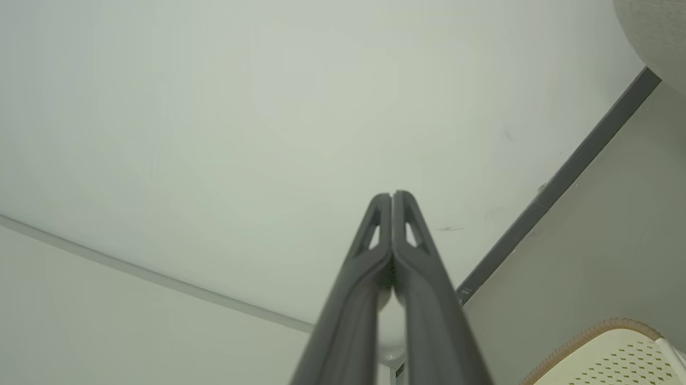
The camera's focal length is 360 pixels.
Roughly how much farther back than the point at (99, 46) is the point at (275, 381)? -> 22.1 cm
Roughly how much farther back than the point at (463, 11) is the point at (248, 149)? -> 17.5 cm
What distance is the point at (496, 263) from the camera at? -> 84.6 cm
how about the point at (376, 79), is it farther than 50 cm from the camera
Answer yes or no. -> Yes
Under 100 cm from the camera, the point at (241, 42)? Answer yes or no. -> Yes
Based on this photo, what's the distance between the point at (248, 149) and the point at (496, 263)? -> 64.6 cm
